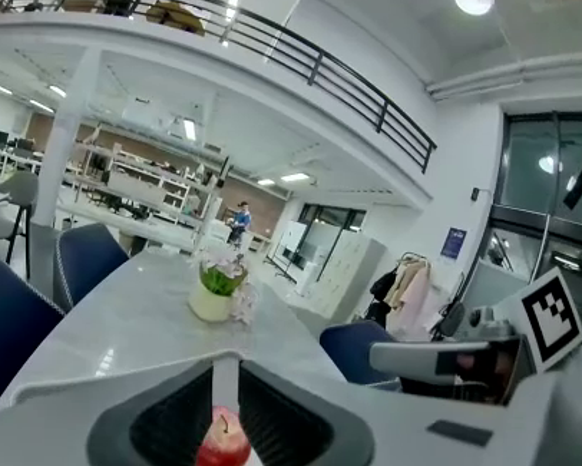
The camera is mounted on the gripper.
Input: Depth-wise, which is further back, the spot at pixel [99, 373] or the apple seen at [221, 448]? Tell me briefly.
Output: The more distant is the spot at pixel [99, 373].
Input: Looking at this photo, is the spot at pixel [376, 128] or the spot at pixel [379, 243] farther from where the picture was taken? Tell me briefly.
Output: I think the spot at pixel [379, 243].
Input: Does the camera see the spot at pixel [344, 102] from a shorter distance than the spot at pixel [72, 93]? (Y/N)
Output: N
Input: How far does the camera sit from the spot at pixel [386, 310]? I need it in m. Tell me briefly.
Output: Roughly 3.34 meters.
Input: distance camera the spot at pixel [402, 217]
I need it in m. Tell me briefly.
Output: Depth: 4.34 meters.
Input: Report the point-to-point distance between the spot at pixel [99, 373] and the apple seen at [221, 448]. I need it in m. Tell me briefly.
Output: It's about 0.22 meters.
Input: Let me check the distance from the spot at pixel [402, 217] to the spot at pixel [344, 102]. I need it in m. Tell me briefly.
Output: I get 2.40 meters.
